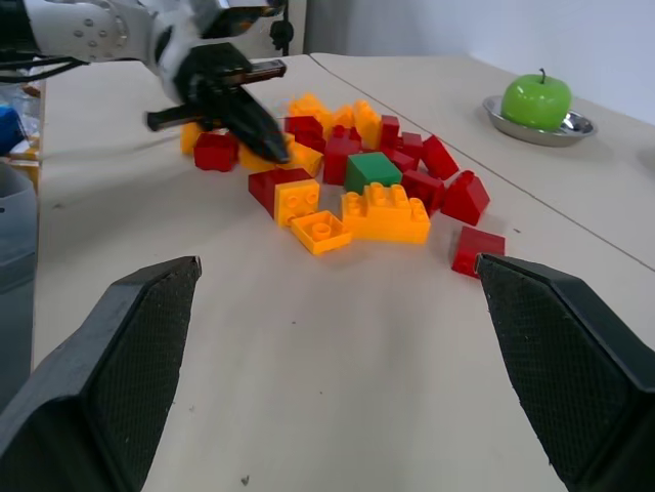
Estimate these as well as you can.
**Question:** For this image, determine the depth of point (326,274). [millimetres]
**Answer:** 263

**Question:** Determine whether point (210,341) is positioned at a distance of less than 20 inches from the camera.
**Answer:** yep

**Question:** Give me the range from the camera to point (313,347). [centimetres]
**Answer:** 21.4

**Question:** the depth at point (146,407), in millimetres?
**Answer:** 71

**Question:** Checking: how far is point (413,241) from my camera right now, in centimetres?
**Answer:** 29.9

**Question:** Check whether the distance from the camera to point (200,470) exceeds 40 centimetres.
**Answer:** nope

